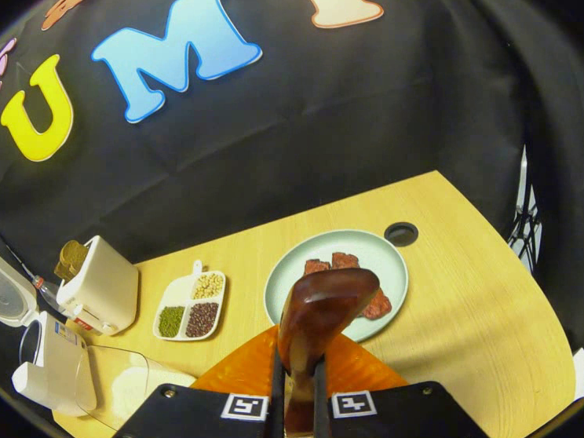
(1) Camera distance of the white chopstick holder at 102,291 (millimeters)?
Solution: The depth is 380 millimeters.
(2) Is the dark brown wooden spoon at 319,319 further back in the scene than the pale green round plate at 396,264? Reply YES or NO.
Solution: NO
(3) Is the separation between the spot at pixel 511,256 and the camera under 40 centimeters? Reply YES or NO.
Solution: YES
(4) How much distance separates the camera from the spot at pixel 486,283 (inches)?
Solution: The spot at pixel 486,283 sits about 9.5 inches away.
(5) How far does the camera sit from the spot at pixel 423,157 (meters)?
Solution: Roughly 0.546 meters from the viewpoint.
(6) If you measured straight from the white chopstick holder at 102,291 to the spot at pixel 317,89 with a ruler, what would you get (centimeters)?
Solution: approx 64.8 centimeters
